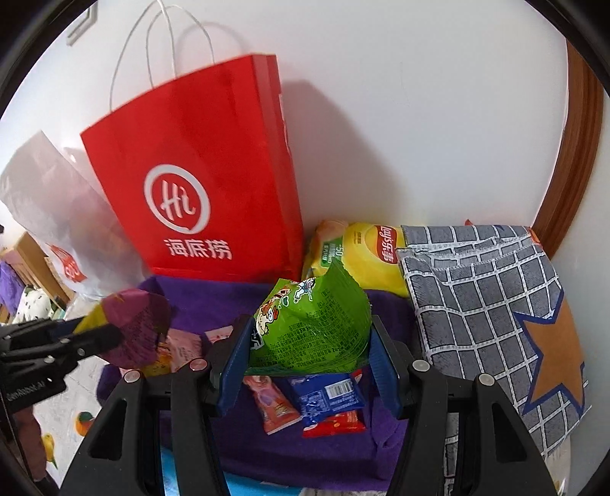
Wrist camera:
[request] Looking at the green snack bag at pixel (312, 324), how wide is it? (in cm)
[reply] Around 5cm.
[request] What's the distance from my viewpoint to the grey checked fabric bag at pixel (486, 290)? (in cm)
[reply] Around 23cm.
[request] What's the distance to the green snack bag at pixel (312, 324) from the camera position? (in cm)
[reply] Around 9cm.
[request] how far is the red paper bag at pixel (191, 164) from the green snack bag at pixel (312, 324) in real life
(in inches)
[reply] Around 7in.
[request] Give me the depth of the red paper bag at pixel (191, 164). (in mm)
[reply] Around 174mm.
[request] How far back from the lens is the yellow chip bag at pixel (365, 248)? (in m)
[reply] Around 0.29m.
